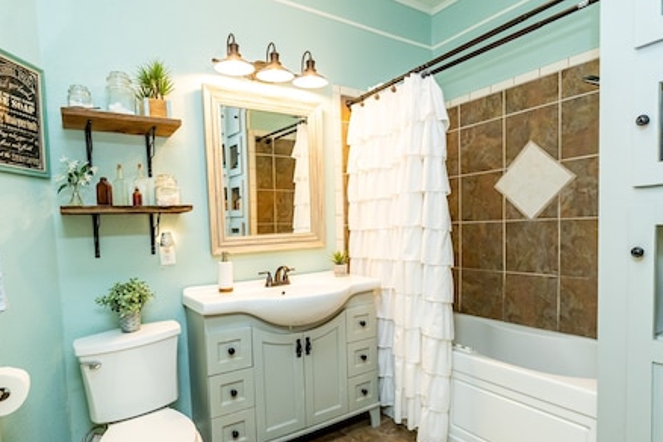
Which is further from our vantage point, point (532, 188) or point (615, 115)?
point (532, 188)

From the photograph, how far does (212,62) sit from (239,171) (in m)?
0.60

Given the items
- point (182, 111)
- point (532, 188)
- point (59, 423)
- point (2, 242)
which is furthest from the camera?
point (532, 188)

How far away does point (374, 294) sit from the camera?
2290 mm

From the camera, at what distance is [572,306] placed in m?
2.27

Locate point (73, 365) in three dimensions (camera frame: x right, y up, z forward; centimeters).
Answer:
(-125, -70, 167)

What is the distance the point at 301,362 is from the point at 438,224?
3.41 ft

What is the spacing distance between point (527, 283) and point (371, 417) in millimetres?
1334

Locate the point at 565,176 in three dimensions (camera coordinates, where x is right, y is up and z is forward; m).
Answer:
(1.38, 0.25, 2.32)

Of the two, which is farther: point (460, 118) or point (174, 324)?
point (460, 118)

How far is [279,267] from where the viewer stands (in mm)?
2320

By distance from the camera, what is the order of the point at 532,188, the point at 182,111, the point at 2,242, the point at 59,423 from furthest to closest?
the point at 532,188
the point at 182,111
the point at 59,423
the point at 2,242

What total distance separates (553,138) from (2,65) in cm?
279

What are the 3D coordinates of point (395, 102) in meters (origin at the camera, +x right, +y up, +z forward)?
(0.36, 0.68, 2.24)

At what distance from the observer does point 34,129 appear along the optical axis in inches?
61.9

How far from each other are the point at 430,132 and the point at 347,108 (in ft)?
2.81

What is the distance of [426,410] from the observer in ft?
6.57

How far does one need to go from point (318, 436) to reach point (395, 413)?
497mm

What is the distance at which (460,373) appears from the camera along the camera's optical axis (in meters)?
1.99

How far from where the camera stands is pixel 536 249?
244 centimetres

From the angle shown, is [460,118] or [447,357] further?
[460,118]

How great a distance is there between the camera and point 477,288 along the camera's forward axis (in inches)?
109

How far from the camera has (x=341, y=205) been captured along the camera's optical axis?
8.76ft
